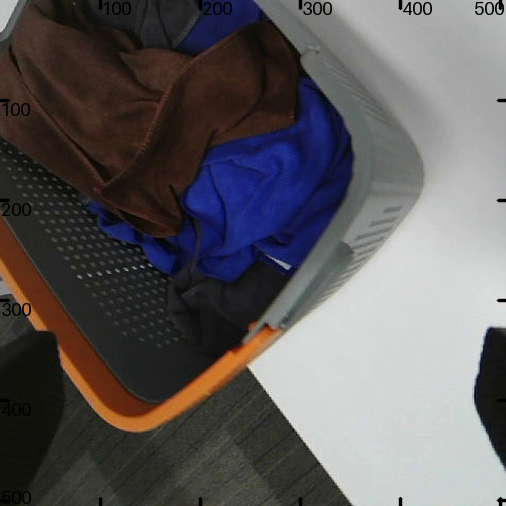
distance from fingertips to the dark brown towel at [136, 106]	14 inches
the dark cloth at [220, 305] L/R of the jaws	left
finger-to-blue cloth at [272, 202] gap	11 inches
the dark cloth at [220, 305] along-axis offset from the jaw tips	11 inches
